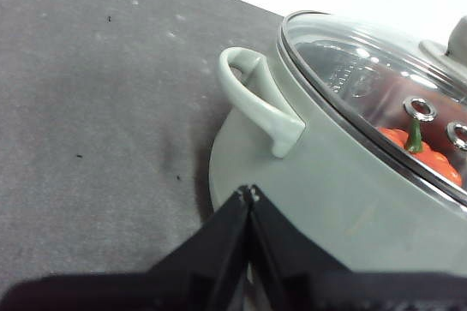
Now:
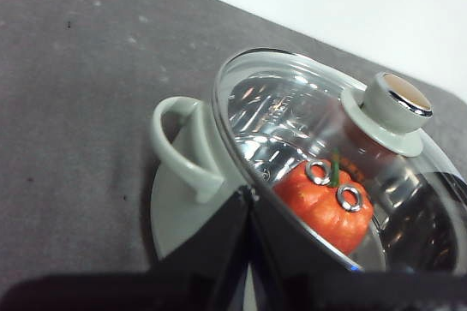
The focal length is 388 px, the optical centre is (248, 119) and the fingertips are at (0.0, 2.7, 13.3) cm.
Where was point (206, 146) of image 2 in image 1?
[279, 93]
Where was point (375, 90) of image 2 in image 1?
[466, 30]
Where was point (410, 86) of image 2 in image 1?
out of view
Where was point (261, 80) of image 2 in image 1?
[319, 49]
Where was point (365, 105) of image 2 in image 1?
[452, 52]
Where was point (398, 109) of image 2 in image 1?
out of view
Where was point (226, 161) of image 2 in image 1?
[306, 104]
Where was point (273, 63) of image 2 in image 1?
[331, 32]
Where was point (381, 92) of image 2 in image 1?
out of view
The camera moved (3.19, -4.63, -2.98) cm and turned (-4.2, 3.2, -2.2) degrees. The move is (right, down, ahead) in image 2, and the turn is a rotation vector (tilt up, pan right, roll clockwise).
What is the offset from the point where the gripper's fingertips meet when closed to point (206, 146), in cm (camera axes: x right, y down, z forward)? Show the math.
In image 1: (279, 93)
Lens distortion: small
Corrected for the turn = (279, 93) rotated by (4.2, -3.2, 2.2) degrees = (259, 65)
Shift in y = 65 − 146 = -81 px
Pixels from centre = 65 − 119 = -54 px
Depth = (focal length × move down − pixels from centre × move ahead) ÷ shift = (388 × (-4.63) − (-54) × (-2.98)) ÷ (-81) = (-1796.44 − 160.92) ÷ (-81) = -1957.36 ÷ (-81) = 24.2 cm
Right of the camera = (x − centre x) × depth ÷ focal length = (206 − 248) × 24.2 ÷ 388 = -2.6 cm
Down from the camera = (y − centre y) × depth ÷ focal length = (146 − 119) × 24.2 ÷ 388 = 1.7 cm
From the fingertips = (right, down, depth) − fingertips = (-2.6, 1.7, 24.2) − (0.0, 2.7, 13.3) = (-2.6, -1.0, 10.9) cm
If I closed now, would that point be between the fingertips? no
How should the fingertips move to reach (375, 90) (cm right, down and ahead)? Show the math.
In image 1: (466, 30)
Lens distortion: small
Corrected for the turn = (466, 30) rotated by (4.2, -3.2, 2.2) degrees = (446, 11)
Shift in y = 11 − 90 = -79 px
Pixels from centre = 11 − 119 = -108 px
Depth = (focal length × move down − pixels from centre × move ahead) ÷ shift = (388 × (-4.63) − (-108) × (-2.98)) ÷ (-79) = (-1796.44 − 321.84) ÷ (-79) = -2118.28 ÷ (-79) = 26.8 cm
Right of the camera = (x − centre x) × depth ÷ focal length = (375 − 248) × 26.8 ÷ 388 = 8.8 cm
Down from the camera = (y − centre y) × depth ÷ focal length = (90 − 119) × 26.8 ÷ 388 = -2.0 cm
From the fingertips = (right, down, depth) − fingertips = (8.8, -2.0, 26.8) − (0.0, 2.7, 13.3) = (8.8, -4.7, 13.5) cm
If I closed now, would that point be between the fingertips? no
